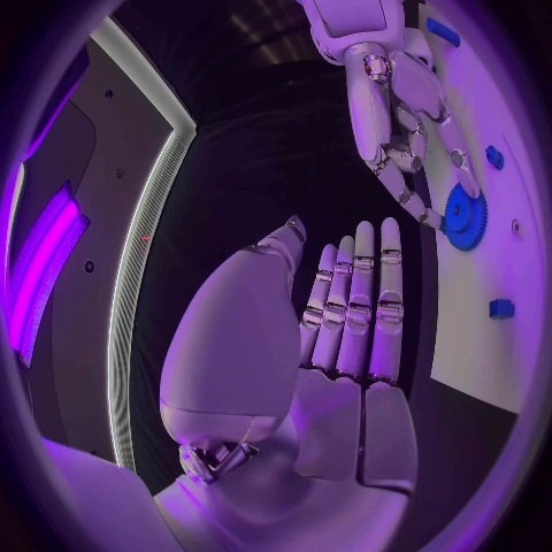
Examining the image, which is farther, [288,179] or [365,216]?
[288,179]

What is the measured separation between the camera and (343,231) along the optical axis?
1.987 feet

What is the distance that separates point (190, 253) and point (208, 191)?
14.26 inches

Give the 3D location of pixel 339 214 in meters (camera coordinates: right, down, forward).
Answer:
(0.268, -0.214, 0.631)

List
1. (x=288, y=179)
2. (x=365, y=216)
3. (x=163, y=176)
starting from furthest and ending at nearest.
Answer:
(x=163, y=176), (x=288, y=179), (x=365, y=216)

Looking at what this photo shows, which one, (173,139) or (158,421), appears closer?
(158,421)

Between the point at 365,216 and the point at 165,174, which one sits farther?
the point at 165,174

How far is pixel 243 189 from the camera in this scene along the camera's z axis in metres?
0.832

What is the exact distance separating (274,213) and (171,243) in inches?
29.38

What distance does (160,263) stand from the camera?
0.929m

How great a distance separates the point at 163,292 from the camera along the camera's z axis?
2.783 feet

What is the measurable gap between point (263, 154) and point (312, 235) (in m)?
0.560

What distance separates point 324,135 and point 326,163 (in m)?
0.215

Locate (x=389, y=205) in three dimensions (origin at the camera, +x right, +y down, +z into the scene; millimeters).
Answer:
(503, -256, 576)

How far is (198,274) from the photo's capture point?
2.568 feet

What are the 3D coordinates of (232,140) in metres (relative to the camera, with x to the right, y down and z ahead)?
(-0.349, -0.838, 1.018)

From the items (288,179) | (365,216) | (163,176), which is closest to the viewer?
(365,216)

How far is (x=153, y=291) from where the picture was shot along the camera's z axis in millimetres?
888

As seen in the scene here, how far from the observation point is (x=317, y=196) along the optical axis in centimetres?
68.2

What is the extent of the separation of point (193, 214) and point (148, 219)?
52.9cm

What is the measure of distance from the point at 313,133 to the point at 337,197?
43.3cm

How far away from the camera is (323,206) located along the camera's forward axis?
66.2 centimetres

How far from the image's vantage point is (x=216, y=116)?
124.5 centimetres
